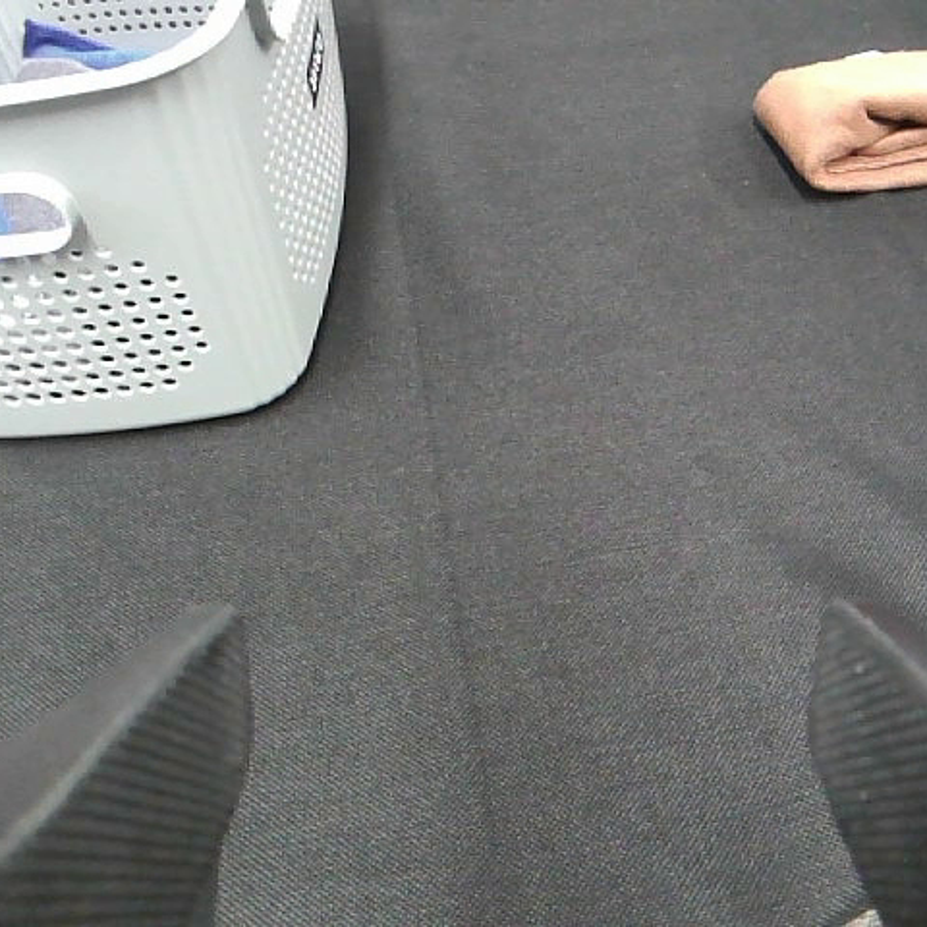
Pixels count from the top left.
<question>What is the basket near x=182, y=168's position relative to the fingertips, in the tool frame?</question>
<answer>Left by 12.8 centimeters, up by 3.3 centimeters, forward by 27.5 centimeters</answer>
